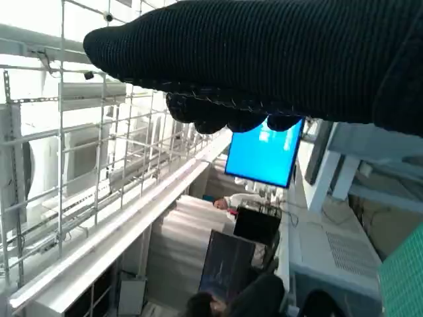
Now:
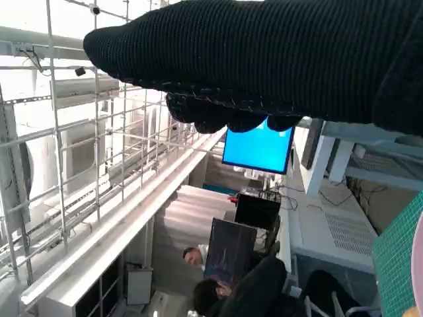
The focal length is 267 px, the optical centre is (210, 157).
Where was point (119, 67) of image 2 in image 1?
on the gripper
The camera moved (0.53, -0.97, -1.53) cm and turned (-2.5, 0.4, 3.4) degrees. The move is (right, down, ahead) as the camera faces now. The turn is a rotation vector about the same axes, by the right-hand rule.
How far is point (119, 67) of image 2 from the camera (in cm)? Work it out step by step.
Match in image 1: it moves with the camera, so can't triangulate
Estimated depth ≈ 7.5 cm
